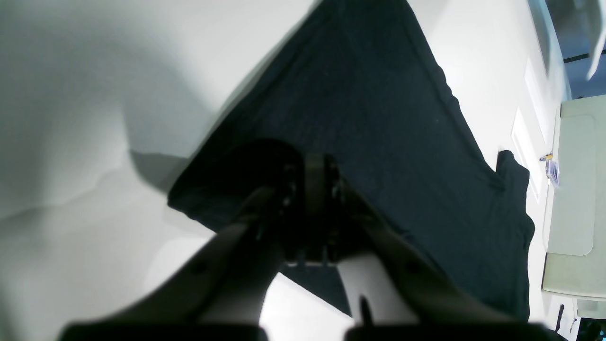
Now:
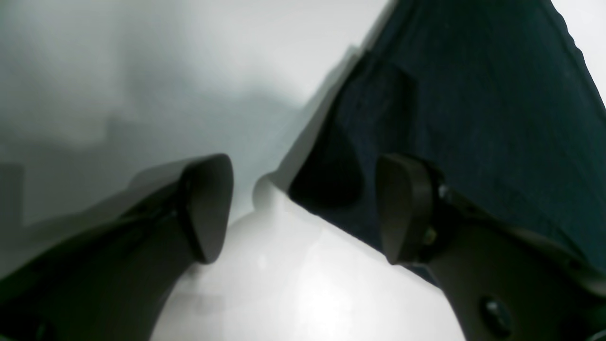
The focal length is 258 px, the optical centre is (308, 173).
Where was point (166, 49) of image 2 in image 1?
[16, 74]
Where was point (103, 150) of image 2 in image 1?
out of view
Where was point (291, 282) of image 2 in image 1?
hidden
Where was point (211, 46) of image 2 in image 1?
[71, 73]
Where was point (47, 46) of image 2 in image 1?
out of view
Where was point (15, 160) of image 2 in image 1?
out of view
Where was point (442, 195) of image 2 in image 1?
on the gripper
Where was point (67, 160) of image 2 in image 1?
out of view
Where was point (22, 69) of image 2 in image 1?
out of view
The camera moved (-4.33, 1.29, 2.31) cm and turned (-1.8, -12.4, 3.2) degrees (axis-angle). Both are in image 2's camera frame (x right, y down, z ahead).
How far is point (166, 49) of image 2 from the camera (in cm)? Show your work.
Same point in image 1: (16, 74)
Lens distortion: too large to triangulate
Estimated depth ≈ 11.2 cm
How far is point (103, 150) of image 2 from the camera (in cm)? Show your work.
Same point in image 1: out of view, so can't triangulate
Estimated depth ≈ 10.4 cm
